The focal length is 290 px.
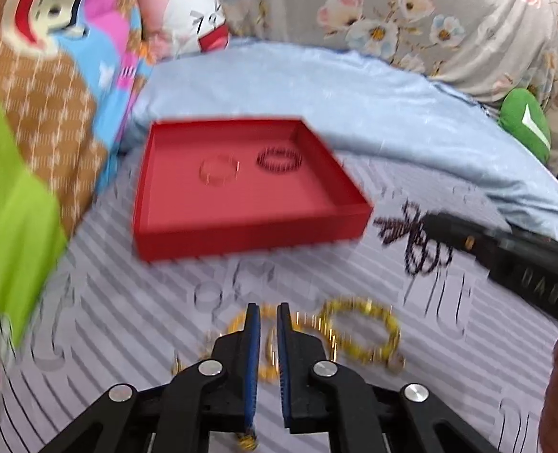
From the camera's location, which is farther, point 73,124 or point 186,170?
point 186,170

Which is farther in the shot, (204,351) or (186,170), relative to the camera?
(186,170)

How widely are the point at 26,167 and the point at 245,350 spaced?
0.313 m

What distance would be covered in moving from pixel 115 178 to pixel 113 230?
4.41 inches

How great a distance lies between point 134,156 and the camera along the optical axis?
413mm

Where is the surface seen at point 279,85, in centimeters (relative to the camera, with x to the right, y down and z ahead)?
(0.3, -33.2, 63.5)

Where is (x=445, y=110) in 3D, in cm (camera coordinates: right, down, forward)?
(56.5, -39.7, 82.7)

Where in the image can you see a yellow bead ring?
(364, 331)

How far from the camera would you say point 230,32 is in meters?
1.001

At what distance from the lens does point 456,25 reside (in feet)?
2.839

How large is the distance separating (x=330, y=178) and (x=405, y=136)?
0.858 ft

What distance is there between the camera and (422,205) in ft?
1.357

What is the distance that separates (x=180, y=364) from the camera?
0.668 ft

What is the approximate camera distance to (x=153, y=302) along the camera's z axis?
239 mm

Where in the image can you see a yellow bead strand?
(271, 357)

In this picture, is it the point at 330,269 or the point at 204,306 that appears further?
the point at 330,269

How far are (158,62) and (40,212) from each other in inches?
27.31

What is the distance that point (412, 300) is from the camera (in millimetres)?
279

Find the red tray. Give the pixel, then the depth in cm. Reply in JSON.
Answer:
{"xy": [249, 237], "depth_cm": 28.0}

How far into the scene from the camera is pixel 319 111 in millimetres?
538
